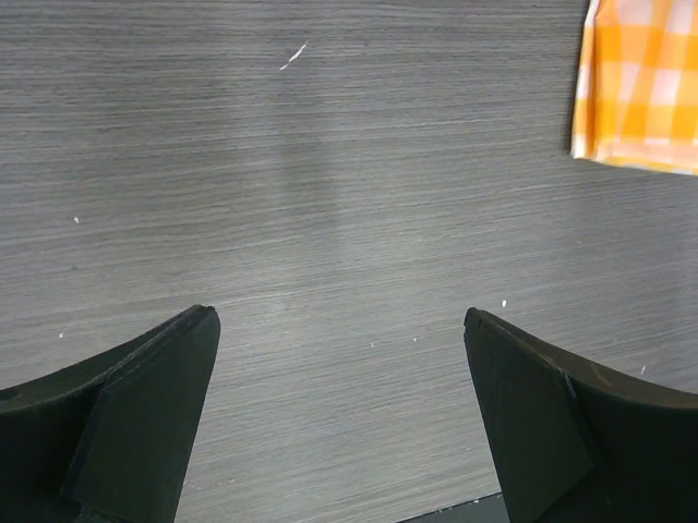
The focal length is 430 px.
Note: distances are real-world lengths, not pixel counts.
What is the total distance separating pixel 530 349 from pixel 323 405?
24.6 cm

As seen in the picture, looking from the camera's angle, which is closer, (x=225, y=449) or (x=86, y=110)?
(x=86, y=110)

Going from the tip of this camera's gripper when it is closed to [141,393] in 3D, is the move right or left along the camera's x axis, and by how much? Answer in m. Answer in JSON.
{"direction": "left", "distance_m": 0.042}

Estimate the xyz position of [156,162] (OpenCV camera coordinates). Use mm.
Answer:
(-114, -59, 250)

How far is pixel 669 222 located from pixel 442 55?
25.9 centimetres

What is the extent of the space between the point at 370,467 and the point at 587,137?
1.019ft

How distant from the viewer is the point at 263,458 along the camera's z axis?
31.9 cm

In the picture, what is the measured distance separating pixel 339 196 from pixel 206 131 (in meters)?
0.091

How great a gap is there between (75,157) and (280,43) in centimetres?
13.4

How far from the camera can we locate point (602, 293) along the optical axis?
0.372 meters

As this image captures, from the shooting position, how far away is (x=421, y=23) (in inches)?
10.69

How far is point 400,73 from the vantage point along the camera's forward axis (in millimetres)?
276

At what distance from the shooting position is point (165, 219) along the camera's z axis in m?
0.260

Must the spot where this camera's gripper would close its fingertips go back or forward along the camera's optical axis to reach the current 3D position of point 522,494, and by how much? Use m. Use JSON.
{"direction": "back", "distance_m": 0.048}

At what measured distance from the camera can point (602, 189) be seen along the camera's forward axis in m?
0.344

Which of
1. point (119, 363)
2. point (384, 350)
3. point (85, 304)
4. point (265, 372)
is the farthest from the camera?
point (384, 350)

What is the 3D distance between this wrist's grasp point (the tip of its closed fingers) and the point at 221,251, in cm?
14.9

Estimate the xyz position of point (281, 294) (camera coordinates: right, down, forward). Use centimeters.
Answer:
(-4.6, 2.1, 29.2)

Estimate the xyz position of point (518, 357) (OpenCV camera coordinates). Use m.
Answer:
(0.041, 0.023, 0.104)

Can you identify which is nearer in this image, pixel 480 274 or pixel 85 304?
pixel 85 304

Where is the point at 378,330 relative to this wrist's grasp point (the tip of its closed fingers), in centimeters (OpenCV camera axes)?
(2.5, 3.2, 17.0)

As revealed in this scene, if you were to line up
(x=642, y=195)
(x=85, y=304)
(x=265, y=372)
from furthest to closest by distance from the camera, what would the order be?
1. (x=642, y=195)
2. (x=265, y=372)
3. (x=85, y=304)

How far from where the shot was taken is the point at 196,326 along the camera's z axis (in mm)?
127

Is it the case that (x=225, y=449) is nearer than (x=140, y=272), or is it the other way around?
(x=140, y=272)

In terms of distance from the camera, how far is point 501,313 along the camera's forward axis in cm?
34.6

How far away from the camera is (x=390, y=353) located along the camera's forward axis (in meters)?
0.327

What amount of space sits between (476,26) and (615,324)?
0.284m
